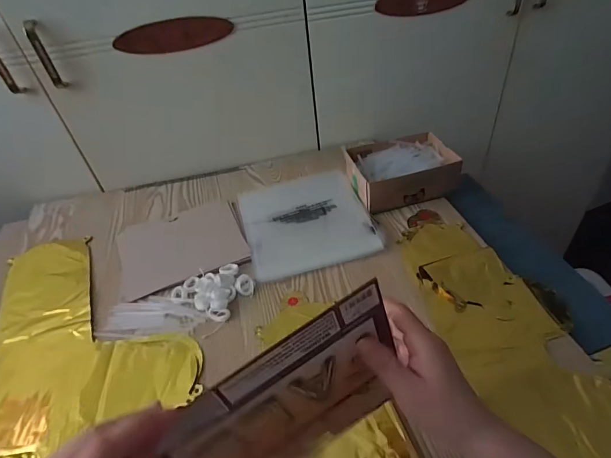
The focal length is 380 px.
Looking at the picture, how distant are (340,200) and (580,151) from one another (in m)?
1.035

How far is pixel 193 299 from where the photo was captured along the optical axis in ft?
1.905

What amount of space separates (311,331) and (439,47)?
2.760 ft

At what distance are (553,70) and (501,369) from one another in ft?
3.920

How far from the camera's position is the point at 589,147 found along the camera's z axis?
1.199 meters

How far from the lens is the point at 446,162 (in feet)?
2.254

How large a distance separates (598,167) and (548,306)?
0.972 meters

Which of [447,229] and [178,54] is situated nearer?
[447,229]

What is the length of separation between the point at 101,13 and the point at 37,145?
416 millimetres

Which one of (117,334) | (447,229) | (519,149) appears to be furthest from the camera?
(519,149)

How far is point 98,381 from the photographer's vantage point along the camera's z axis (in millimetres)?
504

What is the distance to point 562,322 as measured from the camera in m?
0.502

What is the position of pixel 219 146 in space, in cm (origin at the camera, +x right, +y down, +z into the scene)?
(-17.6, -17.2, 80.0)

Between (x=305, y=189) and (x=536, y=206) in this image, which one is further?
(x=536, y=206)

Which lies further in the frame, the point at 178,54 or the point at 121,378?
the point at 178,54

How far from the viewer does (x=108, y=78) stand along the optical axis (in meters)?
0.694

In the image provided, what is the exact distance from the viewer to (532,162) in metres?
1.373

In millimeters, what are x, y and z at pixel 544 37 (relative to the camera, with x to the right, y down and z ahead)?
(783, -626, 1185)

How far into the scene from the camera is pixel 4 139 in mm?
1028

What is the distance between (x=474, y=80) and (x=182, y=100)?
0.659 m

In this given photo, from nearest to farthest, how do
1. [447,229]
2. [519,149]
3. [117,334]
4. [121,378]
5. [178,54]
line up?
[121,378]
[117,334]
[447,229]
[178,54]
[519,149]

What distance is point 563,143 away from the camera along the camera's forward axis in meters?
1.271

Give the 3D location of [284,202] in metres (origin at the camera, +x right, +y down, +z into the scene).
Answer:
(-0.037, -0.050, 0.720)
